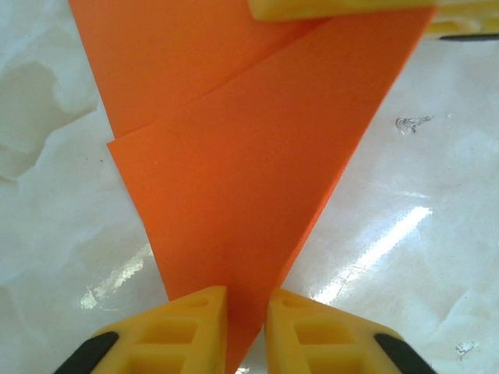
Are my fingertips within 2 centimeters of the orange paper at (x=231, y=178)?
No
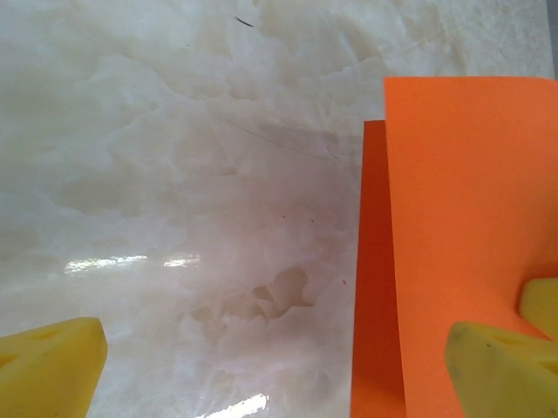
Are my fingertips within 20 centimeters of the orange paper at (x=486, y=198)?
Yes
